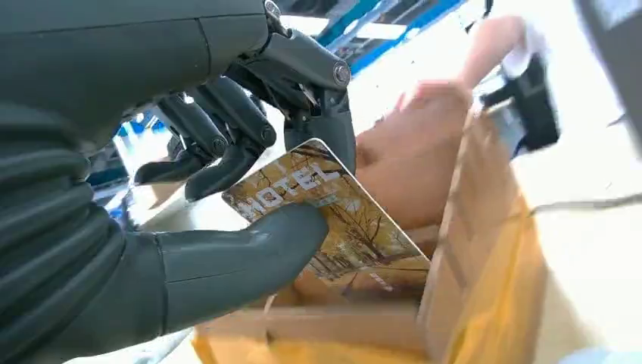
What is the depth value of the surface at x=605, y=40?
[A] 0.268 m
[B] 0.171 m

[A]

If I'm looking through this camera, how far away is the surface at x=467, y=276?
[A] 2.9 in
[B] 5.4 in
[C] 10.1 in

[B]

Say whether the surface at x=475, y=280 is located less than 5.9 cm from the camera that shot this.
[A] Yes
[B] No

[B]

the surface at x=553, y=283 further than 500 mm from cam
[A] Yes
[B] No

[B]

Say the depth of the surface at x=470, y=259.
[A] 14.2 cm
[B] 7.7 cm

[A]

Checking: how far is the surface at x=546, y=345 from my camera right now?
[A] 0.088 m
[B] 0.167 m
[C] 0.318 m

[B]

